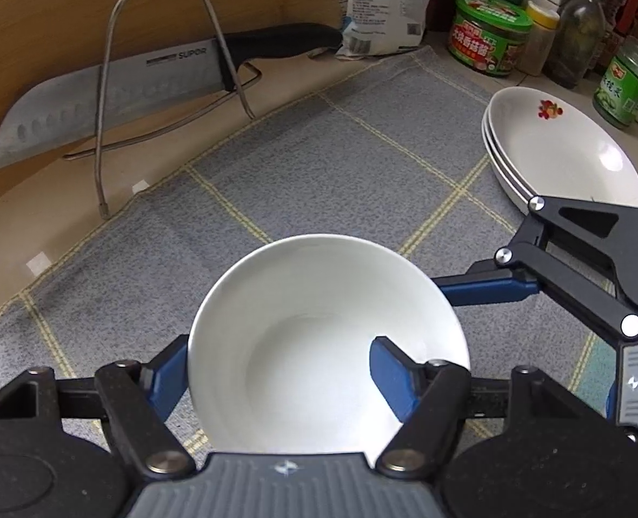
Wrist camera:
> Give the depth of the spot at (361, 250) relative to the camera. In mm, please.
164 mm
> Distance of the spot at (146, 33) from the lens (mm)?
219 mm
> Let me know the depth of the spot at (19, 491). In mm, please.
42 mm
